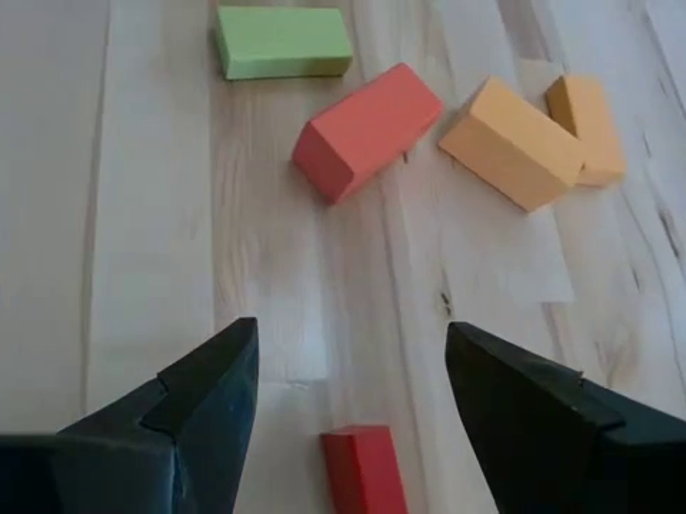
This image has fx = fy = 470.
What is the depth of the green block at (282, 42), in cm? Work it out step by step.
Real size: about 6.2 cm
Endpoints: (216, 42), (349, 42)
Apparent size = 349 - 216 = 133 px
Distance = focal length * real size / apparent size = 470 * 6.2 / 133 = 21.9 cm
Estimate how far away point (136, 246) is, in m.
0.178
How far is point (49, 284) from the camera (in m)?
0.165
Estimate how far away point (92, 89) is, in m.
0.193
